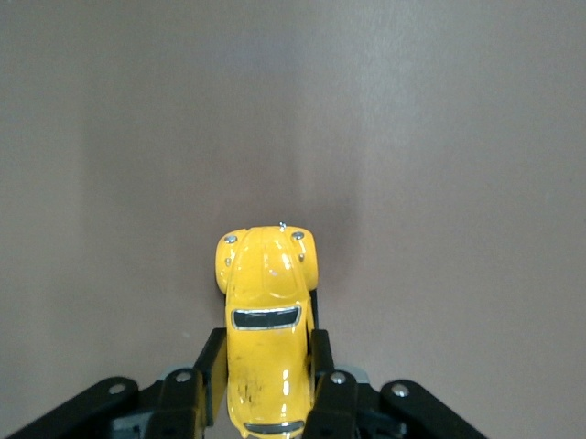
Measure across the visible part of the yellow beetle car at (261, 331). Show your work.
Actual size ≈ 3.5 cm
Edge pixels: (227, 331), (310, 331)
Size in pixels = 310 - 227 = 83 px
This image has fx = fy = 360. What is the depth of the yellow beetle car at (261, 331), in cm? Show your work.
Distance = focal length · actual size / size in pixels = 360 · 3.5 / 83 = 15.2 cm
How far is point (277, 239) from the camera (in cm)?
15.1
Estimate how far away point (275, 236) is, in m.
0.151
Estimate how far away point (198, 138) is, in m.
0.175
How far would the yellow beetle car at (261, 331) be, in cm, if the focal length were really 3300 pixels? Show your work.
Distance = focal length · actual size / size in pixels = 3300 · 3.5 / 83 = 139.2 cm
